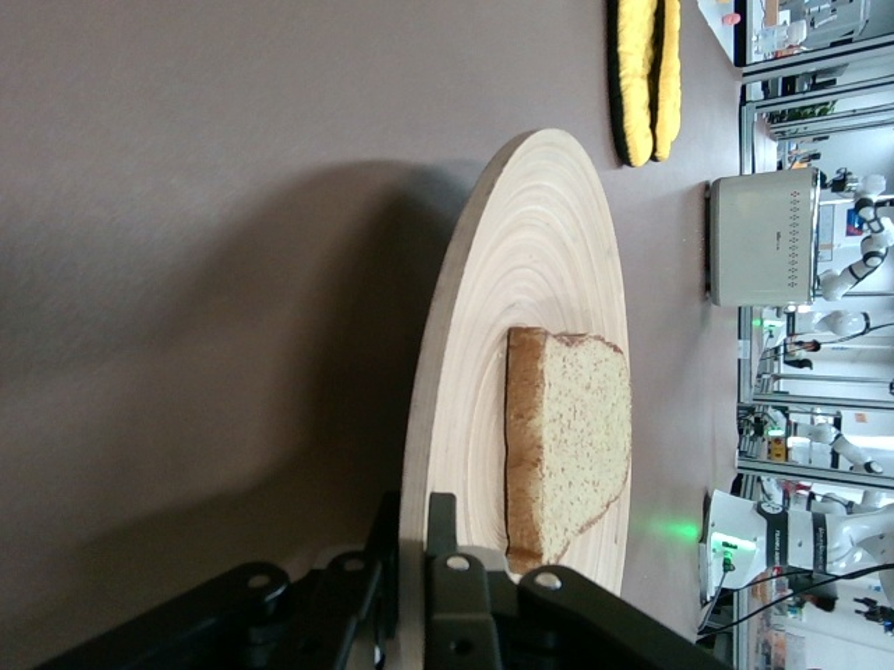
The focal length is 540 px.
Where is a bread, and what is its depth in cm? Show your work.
Position in the image: (566, 380)
Opposite edges: (568, 335), (568, 547)
Size in the image = 547 - 335 = 212 px
Actual size ≈ 10.7 cm
Depth = focal length · actual size / size in the image = 540 · 10.7 / 212 = 27.3 cm
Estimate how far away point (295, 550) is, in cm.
18.5
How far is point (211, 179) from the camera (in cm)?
15.6
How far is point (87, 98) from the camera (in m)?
0.128
